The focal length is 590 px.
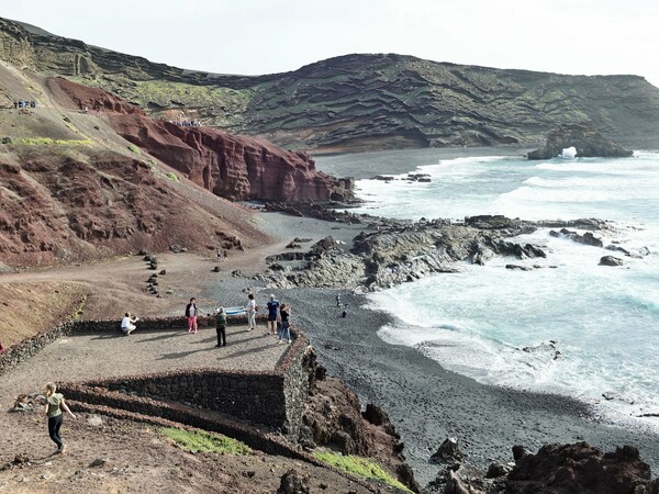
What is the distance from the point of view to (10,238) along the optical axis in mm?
32344

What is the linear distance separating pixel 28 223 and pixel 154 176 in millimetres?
12492

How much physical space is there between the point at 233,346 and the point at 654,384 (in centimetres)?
1918

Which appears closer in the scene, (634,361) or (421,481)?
(421,481)

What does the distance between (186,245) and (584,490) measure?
32070 mm

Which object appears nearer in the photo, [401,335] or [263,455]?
[263,455]

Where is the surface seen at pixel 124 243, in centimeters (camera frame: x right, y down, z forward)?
(-1344, -25, 3869)

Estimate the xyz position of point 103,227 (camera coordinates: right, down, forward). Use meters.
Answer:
(-14.53, -1.24, 37.97)

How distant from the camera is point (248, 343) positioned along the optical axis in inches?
713

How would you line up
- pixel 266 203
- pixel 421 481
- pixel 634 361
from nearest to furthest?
pixel 421 481 < pixel 634 361 < pixel 266 203

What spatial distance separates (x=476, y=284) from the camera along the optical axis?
40.8 m

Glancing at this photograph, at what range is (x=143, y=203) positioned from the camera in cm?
4128

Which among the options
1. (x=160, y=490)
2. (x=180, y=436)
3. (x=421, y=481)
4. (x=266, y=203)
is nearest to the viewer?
(x=160, y=490)

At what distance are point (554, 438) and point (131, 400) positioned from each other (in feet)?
51.0

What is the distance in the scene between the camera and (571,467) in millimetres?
15508

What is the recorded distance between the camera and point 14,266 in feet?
104

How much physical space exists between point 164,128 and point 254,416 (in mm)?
51378

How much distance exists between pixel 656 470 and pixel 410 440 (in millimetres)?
8253

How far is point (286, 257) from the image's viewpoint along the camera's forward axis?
43312 mm

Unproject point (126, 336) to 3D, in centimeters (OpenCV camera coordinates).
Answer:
(-648, 286, 1886)

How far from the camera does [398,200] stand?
7675cm

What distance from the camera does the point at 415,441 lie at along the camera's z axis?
21.4 metres
